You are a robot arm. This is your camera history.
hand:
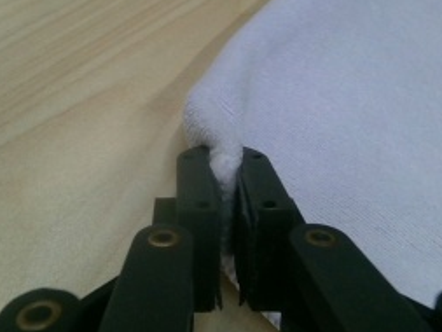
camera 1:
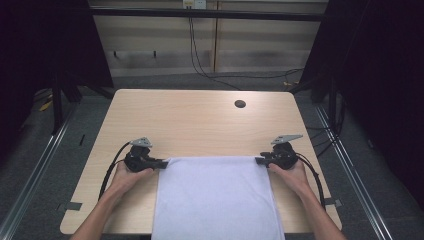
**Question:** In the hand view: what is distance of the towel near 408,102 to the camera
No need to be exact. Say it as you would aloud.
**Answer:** Sixteen centimetres.

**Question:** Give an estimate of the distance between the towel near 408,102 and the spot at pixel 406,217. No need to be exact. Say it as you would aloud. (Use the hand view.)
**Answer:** Six centimetres.

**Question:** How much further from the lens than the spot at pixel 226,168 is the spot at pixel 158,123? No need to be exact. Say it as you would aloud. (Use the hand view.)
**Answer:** Three centimetres.

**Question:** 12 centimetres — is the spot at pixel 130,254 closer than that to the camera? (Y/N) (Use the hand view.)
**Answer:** Y.

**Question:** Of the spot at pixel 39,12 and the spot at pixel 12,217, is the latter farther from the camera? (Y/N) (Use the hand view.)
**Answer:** N.

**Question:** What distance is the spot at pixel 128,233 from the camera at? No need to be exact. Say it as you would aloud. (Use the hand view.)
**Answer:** Eleven centimetres.

